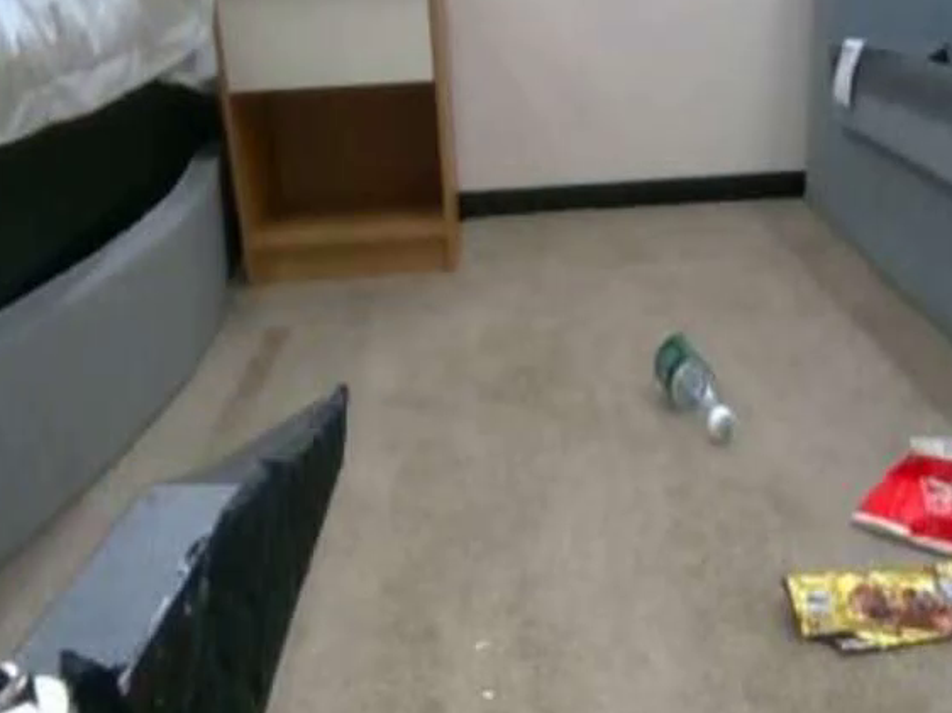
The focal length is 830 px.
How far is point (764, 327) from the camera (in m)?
1.371
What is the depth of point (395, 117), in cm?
181.2
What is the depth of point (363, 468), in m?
1.037
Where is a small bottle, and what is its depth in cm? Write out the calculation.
Pixel: (685, 376)
Edge pixels: (664, 342), (724, 442)
Apparent size = √((724 − 664)² + (442 − 342)²) = 117 px
Actual size ≈ 14.4 cm
Depth = focal length × actual size ÷ apparent size = 830 × 14.4 ÷ 117 = 102.2 cm
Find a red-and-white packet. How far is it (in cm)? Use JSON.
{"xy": [929, 503], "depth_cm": 88.7}
